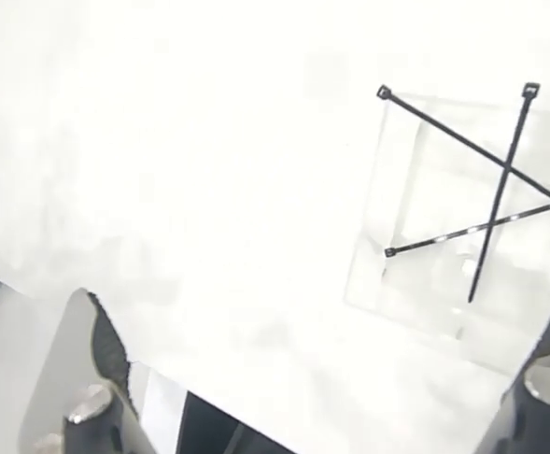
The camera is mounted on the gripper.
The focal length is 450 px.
sensor-to-spot at pixel (299, 117) distance ... 0.242 metres
range to the white counter at pixel (190, 4) ... 0.283 metres
the spot at pixel (380, 13) distance from lens ... 0.213 metres
